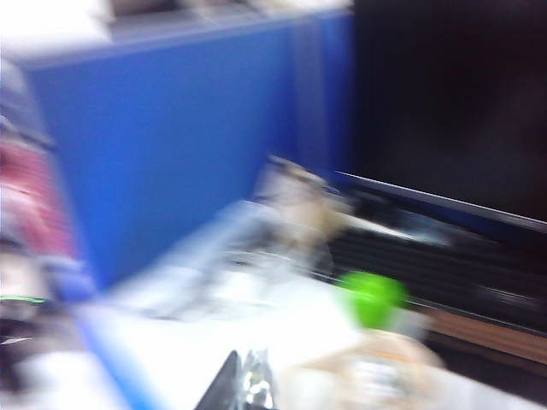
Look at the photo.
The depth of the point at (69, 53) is 21.5 inches.
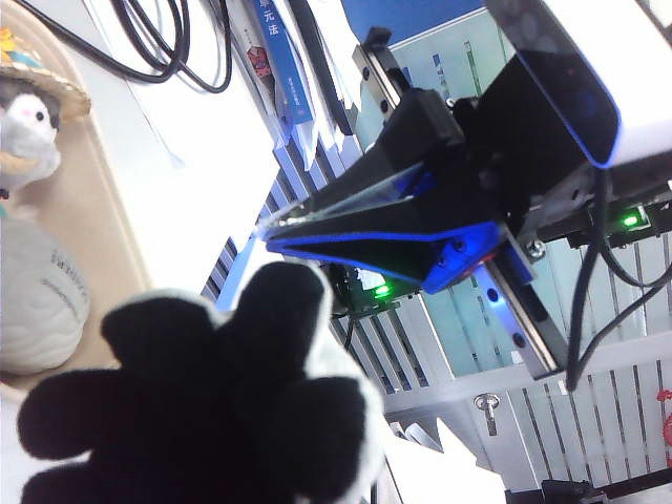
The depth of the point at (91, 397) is 4.1 inches.
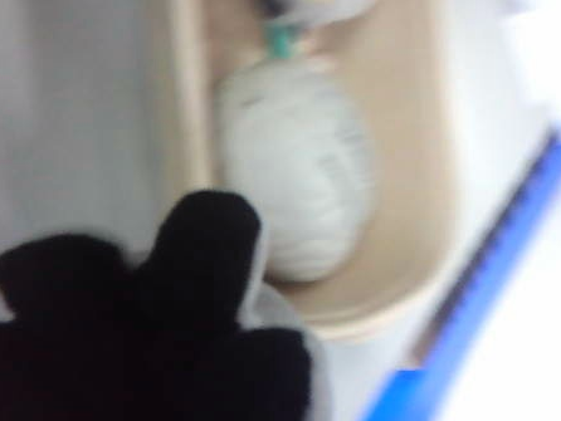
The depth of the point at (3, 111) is 6.0 inches.
